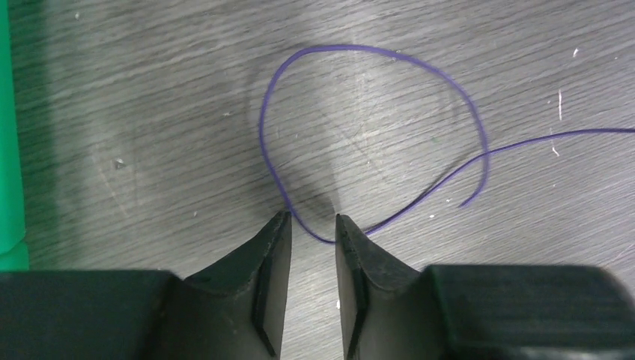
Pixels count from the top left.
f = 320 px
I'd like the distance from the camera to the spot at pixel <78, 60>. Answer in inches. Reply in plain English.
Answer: Somewhere near 4.2 in.
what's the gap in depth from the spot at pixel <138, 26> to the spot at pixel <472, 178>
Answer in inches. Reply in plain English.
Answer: 2.4 in more distance.
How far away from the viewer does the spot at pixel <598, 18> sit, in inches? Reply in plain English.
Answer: 5.8 in, roughly.
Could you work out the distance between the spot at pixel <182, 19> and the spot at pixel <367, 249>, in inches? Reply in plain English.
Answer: I'd say 3.9 in.
